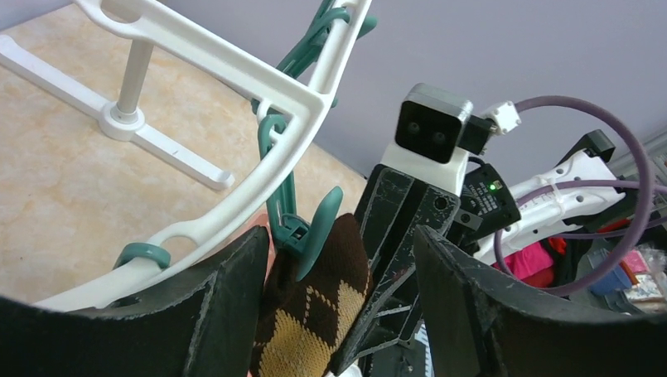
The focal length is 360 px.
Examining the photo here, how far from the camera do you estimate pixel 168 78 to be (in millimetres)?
666

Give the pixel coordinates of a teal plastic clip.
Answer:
(312, 230)

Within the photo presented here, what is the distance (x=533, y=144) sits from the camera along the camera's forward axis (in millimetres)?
753

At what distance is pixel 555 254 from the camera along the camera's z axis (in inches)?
33.84

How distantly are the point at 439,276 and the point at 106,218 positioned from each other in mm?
489

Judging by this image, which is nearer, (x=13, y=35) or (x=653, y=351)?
(x=653, y=351)

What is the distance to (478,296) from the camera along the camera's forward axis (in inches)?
3.08

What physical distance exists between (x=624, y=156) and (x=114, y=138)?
36.49 inches

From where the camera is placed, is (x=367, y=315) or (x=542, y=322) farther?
(x=367, y=315)

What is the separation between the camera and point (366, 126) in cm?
82.4

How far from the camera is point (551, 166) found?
2.550 feet

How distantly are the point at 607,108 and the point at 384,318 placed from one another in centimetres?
71.0

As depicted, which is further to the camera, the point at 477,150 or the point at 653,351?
the point at 477,150

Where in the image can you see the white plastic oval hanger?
[232,58]

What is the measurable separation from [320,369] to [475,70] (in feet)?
2.195

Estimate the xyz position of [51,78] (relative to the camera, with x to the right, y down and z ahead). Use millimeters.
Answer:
(-403, -158, 513)

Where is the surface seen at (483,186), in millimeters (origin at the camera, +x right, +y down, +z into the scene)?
(124, -2, 293)

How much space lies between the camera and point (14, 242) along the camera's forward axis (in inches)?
15.79

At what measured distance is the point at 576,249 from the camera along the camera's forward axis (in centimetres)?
87.9
